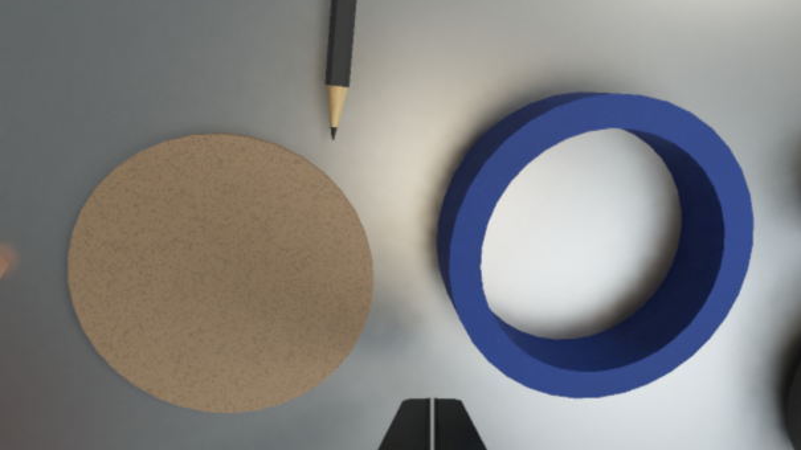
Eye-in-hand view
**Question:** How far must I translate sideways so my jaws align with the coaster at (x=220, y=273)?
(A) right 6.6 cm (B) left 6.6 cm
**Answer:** B

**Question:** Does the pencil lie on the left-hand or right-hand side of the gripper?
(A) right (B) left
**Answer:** B

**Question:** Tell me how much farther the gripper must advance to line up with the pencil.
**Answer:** 1.7 cm

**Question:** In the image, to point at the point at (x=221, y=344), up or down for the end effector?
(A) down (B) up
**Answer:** B

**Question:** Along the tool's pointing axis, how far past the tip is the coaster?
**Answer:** 1.4 cm

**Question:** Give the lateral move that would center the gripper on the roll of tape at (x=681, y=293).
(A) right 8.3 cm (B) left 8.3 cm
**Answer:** A

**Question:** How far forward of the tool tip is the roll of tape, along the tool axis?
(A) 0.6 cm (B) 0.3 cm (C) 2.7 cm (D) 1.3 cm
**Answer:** C

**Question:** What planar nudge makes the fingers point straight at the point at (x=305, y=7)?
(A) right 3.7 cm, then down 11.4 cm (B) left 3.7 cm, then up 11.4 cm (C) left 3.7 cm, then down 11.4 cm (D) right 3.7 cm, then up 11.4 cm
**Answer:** B

